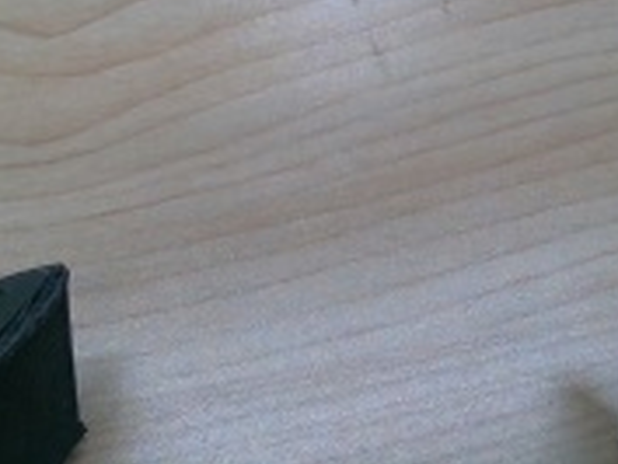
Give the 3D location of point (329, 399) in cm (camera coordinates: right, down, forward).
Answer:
(0.3, 2.3, 10.5)

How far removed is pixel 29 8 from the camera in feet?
0.469

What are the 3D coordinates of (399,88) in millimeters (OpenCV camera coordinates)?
(16, -25, 135)

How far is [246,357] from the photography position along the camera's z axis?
108 mm

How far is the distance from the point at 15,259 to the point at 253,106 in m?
0.047

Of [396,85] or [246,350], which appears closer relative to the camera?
[246,350]

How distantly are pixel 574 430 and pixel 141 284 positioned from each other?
6.5 centimetres

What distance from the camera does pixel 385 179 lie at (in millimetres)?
125

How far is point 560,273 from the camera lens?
0.381 ft

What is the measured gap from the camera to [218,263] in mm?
115

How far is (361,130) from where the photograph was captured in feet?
0.425

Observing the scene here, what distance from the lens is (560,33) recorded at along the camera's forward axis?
0.143 meters

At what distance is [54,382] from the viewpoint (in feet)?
0.271

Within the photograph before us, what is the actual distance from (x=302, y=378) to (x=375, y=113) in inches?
1.96

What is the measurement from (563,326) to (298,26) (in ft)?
0.236

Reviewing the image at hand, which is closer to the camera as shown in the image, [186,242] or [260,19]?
[186,242]

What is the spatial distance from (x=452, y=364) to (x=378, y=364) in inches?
0.41

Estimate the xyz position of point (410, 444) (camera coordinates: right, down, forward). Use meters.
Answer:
(0.014, 0.029, 0.102)

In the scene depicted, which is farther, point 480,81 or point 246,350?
point 480,81

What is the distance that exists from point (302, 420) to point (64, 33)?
0.085 meters

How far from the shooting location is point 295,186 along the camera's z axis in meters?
0.123
